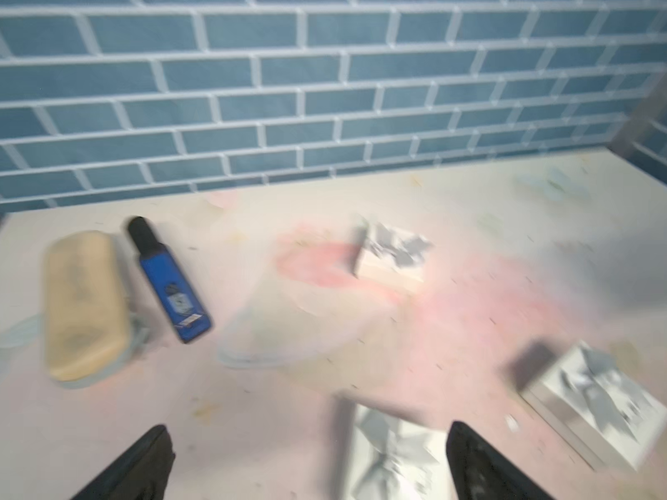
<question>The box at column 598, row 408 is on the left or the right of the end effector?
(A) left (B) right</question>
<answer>(B) right</answer>
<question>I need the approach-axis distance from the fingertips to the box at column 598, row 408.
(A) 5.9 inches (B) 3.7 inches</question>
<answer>(B) 3.7 inches</answer>
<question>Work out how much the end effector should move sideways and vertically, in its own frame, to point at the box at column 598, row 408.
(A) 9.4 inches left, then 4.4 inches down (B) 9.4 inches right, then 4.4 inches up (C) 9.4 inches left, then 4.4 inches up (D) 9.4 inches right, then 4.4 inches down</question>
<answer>(D) 9.4 inches right, then 4.4 inches down</answer>
